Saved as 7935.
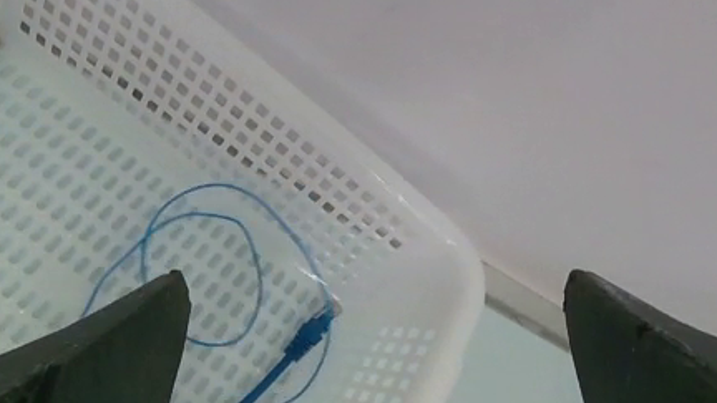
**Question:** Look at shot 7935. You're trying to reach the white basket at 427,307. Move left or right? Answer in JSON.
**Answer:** {"value": "right"}

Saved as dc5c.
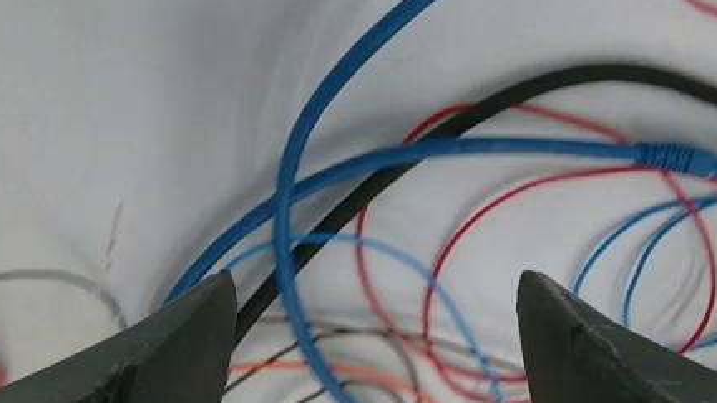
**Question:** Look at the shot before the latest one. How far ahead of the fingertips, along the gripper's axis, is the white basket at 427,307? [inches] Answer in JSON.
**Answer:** {"value_in": 4.1}

